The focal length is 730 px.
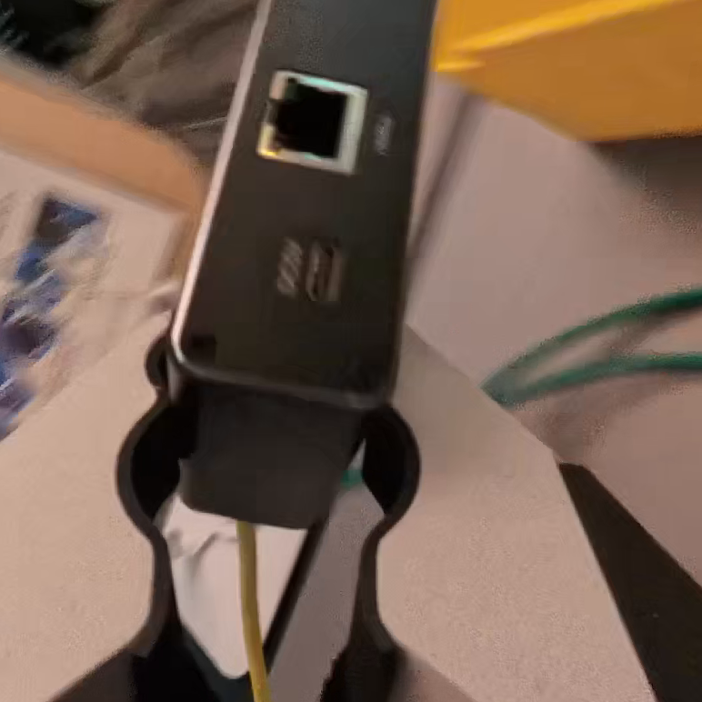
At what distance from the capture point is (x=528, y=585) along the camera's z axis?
7.8 centimetres

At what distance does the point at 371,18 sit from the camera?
0.119m

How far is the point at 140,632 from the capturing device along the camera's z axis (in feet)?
0.228

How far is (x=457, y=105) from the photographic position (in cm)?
44.5

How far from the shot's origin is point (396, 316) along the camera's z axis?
0.096m

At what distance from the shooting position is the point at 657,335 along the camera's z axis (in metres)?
0.308

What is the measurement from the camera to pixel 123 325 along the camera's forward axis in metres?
0.346
